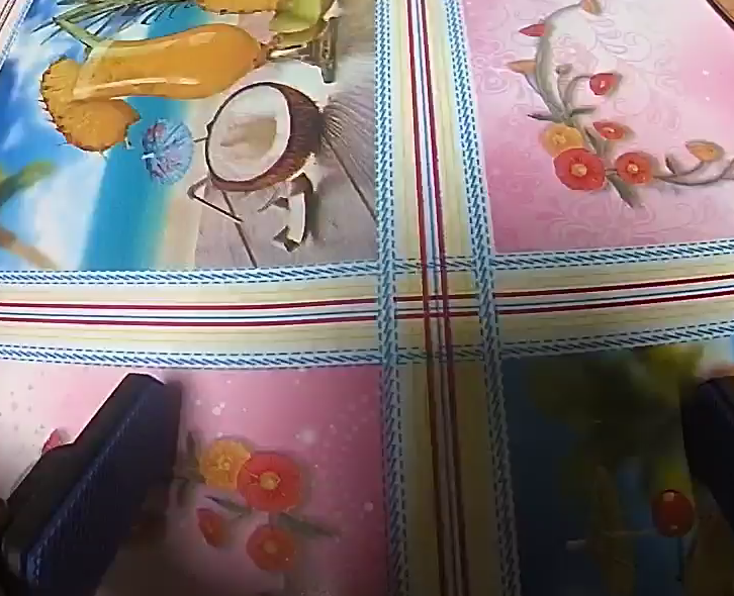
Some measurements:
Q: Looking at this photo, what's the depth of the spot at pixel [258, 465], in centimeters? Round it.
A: 12 cm.
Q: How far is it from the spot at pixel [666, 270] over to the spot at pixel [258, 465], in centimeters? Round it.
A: 9 cm.
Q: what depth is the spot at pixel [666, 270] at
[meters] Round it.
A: 0.12 m.
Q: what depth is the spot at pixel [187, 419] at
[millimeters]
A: 122 mm.
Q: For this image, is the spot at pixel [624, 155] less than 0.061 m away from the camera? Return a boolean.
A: False
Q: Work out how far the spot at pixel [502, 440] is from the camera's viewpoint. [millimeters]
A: 114 mm.
